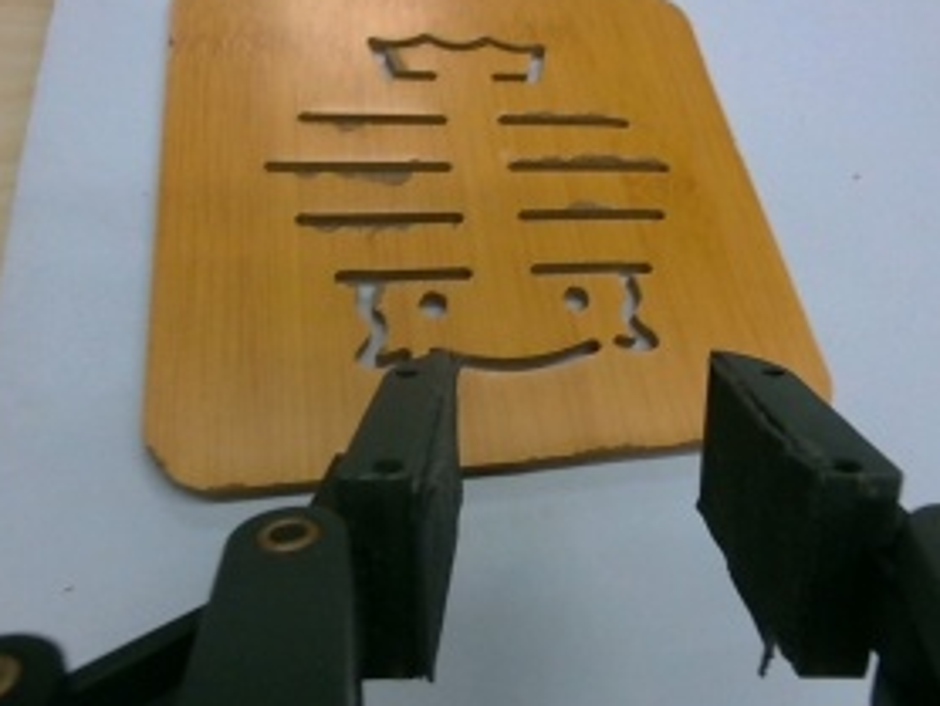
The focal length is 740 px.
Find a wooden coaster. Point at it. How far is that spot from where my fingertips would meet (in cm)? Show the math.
Where the fingertips would meet: pixel (584, 408), depth: about 11.4 cm
Wooden coaster: pixel (458, 184), depth: about 17.1 cm
Forward = object depth - fingertip depth = 17.1 - 11.4 = 5.7 cm
Right of the fingertips: about -2.4 cm
Down from the fingertips: about -4.8 cm
Straight-line distance = sqrt(forward^2 + right^2 + down^2) = sqrt(5.7^2 + (-2.4)^2 + (-4.8)^2) = 7.8 cm
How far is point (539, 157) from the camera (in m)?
0.18
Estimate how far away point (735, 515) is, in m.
0.09
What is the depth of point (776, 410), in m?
0.08
